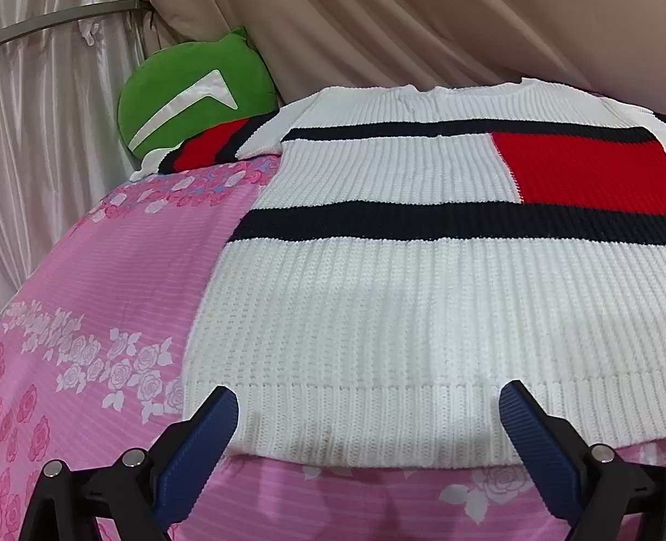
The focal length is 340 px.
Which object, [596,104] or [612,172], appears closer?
[612,172]

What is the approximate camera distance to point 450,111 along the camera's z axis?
1.029 ft

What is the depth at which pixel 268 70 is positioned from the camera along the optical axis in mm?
543

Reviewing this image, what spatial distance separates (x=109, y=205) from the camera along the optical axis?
438mm

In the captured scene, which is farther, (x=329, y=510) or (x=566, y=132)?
(x=566, y=132)

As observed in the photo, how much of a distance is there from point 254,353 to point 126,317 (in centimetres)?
13.2

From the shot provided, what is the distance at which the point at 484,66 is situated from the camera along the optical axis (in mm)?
440

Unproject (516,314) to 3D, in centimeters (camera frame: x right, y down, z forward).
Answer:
(7.7, 1.8, 12.5)

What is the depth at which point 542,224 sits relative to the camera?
0.162 metres

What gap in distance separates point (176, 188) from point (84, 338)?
233mm

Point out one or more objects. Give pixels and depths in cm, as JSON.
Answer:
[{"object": "sheet", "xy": [96, 284], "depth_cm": 25.9}]

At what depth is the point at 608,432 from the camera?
0.260ft

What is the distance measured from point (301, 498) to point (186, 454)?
51mm

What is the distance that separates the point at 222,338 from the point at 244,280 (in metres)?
0.037

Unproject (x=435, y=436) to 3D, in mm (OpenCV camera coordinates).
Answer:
(34, 57, 101)

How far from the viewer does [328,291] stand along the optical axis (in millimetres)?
156

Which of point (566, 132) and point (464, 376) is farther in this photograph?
point (566, 132)

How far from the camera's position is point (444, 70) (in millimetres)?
469
